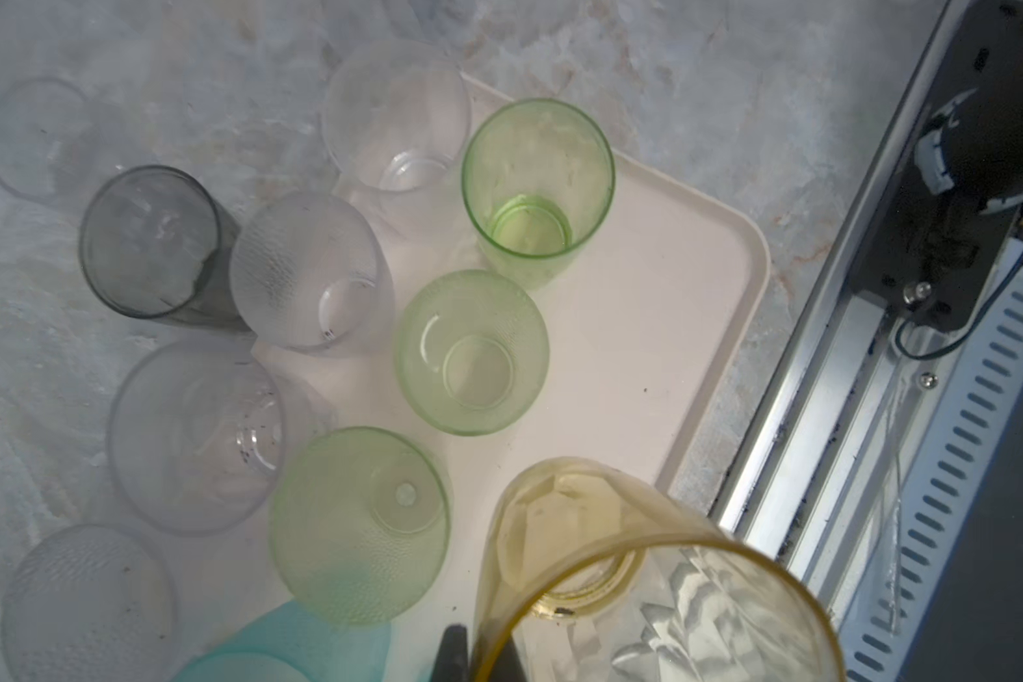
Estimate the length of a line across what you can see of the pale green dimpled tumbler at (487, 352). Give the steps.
True span ≈ 7.2 cm
Opposite edges: (395, 352), (548, 352)
Apparent span = 548 − 395 = 153 px
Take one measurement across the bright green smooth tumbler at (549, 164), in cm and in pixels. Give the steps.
True span ≈ 8.0 cm
Opposite edges: (483, 250), (587, 116)
Apparent span = √((587 − 483)² + (250 − 116)²) = 170 px
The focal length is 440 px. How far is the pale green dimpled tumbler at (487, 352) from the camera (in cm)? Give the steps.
Distance from the camera = focal length × true span / apparent span = 440 × 7.2 / 153 = 20.7 cm
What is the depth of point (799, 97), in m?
0.289
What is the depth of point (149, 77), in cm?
31.1
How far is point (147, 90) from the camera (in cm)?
31.1
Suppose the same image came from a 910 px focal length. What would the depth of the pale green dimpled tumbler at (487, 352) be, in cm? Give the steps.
Distance from the camera = focal length × true span / apparent span = 910 × 7.2 / 153 = 42.8 cm
